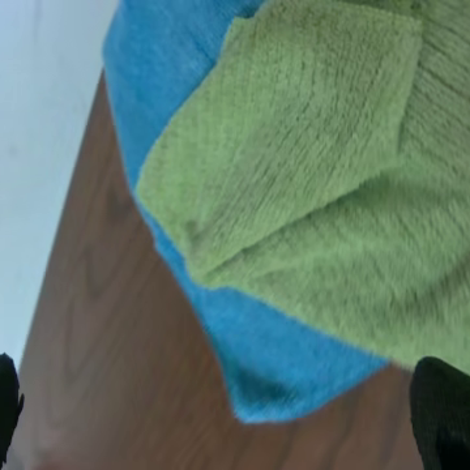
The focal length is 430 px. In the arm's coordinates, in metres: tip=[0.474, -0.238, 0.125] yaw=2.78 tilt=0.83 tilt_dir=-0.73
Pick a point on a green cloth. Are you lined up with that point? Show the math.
Green cloth: at (385, 184)
Spot straight below the gripper: (419, 282)
Offset right in the image ≈ -0.017 m
Offset up in the image ≈ 0.041 m
Image right, in the arm's axes = (cos(yaw), sin(yaw)) = (cos(2.78), sin(2.78)) = (-0.935, 0.354)
Image up, in the arm's axes = (-sin(yaw), cos(yaw)) = (-0.354, -0.935)
Move = offset right · image right + offset up · image up = -0.017 · (-0.935, 0.354) + 0.041 · (-0.354, -0.935) = (0.001, -0.044) m
New position = tip + move = (0.474, -0.238) + (0.001, -0.044) = (0.475, -0.282) m
Length of the move = √(0.001² + (-0.044)²) = 0.044 m
Lined up (within 0.02 m)? 0.044 ≥ 0.02, so no
